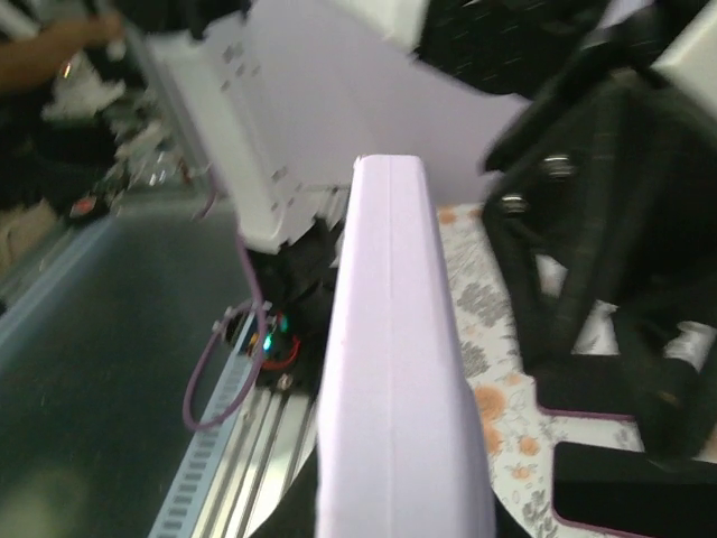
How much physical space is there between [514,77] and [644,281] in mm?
110

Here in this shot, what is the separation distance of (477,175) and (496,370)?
0.37m

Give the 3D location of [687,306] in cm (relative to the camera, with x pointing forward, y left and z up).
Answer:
(15.0, -10.8, -1.2)

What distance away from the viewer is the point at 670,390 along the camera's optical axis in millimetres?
130

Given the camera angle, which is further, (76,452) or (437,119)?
(437,119)

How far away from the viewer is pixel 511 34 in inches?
8.12

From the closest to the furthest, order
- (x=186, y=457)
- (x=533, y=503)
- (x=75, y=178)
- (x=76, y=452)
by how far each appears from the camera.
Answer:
(x=186, y=457)
(x=533, y=503)
(x=76, y=452)
(x=75, y=178)

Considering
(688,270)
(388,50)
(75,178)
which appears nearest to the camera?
(688,270)

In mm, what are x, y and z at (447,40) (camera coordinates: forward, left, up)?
(226, -42, 108)

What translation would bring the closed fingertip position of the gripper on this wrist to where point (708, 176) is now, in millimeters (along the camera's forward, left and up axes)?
(37, -93, 61)

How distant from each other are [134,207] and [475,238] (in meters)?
0.62

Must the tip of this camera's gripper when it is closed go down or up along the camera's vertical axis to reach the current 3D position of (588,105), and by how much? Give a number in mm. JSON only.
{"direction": "up", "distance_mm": 81}

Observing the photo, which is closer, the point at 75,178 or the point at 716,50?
the point at 716,50

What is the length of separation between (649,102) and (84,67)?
1.47m

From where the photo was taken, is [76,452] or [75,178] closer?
[76,452]

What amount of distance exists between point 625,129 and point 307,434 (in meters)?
0.43

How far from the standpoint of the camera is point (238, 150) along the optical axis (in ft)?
1.29

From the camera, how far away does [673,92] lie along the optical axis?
0.13m

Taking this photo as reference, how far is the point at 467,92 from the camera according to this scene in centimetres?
67.6

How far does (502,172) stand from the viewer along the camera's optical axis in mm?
179

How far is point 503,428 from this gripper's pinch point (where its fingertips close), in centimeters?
38.8

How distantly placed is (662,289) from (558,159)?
2.38 inches

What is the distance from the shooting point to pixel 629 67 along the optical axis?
0.14 meters

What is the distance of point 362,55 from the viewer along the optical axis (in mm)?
670

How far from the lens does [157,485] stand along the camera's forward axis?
6.9 cm

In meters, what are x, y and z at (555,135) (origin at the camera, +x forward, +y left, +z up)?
(0.144, -0.061, 0.041)

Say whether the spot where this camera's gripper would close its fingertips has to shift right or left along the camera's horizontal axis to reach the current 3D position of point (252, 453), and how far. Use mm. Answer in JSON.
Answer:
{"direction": "left", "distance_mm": 110}
